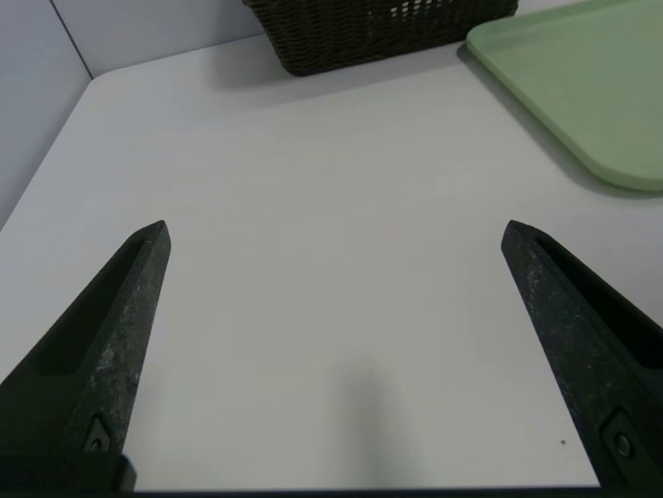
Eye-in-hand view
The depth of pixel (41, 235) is 33.9 cm.
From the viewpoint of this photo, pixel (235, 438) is 20.6 cm away.
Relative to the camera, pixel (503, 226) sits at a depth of 27.4 cm.
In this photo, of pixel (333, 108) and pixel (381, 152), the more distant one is pixel (333, 108).
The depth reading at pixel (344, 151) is 35.2 cm.
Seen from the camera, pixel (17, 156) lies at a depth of 40.6 cm.
